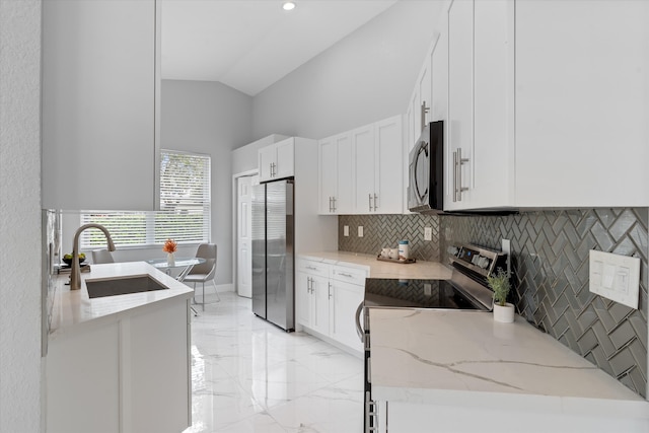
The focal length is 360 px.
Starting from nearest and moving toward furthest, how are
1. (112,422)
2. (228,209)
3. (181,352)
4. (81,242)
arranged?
(112,422), (181,352), (81,242), (228,209)

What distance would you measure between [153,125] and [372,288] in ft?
4.86

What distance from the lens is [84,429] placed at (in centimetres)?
149

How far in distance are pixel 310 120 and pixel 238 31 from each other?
4.37 ft

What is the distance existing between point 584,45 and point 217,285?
570 cm

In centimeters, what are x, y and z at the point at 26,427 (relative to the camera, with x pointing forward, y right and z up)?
(84, -69, -49)

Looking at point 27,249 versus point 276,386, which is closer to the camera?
point 27,249

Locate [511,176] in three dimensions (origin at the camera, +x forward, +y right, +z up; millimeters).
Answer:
(928, 477, 101)

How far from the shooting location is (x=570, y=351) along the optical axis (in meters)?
1.12

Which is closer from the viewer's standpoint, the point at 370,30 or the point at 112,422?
the point at 112,422

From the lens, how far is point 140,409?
172cm

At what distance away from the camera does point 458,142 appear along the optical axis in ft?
4.38

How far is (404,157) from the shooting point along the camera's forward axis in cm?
313

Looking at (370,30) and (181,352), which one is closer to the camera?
(181,352)

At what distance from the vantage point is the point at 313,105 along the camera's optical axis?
478 cm

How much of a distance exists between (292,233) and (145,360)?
2.31 meters

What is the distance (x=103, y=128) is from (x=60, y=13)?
307 mm

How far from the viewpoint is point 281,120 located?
543cm

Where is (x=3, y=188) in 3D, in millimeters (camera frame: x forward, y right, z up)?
(822, -725, 64)

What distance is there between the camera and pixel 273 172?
171 inches

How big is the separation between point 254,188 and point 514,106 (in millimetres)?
3888

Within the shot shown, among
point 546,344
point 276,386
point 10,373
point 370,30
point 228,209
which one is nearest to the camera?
point 10,373

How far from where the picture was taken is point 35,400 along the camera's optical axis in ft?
2.81
